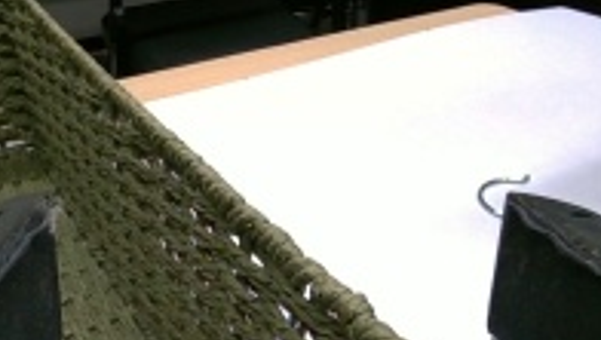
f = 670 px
Pixel 550,139 sits 495 mm from the camera.
Checking pixel 114,225 against pixel 68,160, the farther from the camera turns out to be pixel 68,160.
Along the camera's viewing axis, pixel 252,271 is 191 mm out.
Looking at pixel 173,41 and pixel 139,298, the one further back is pixel 173,41.
The distance from the camera to pixel 544,301 comes out to 98 mm.
